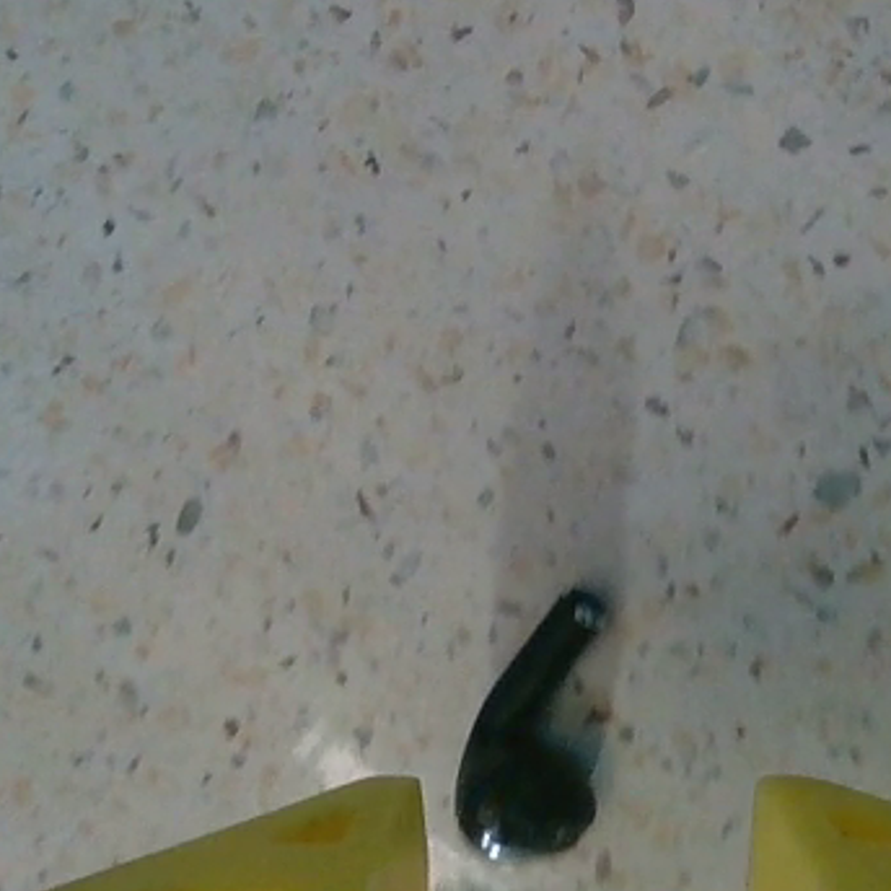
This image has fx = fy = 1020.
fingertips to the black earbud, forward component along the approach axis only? 0.8 in
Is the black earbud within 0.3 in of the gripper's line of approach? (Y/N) N
